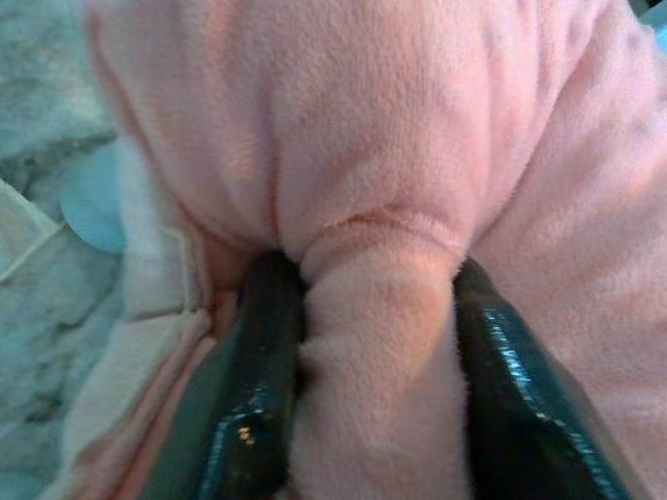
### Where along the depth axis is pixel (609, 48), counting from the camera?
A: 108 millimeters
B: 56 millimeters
A

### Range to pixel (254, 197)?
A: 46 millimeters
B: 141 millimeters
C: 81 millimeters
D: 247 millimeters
C

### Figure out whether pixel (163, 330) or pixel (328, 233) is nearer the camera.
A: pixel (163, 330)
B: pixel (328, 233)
B

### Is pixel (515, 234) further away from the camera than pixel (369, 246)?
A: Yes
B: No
A

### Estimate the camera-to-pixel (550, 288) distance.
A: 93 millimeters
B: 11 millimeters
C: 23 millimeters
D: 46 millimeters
A

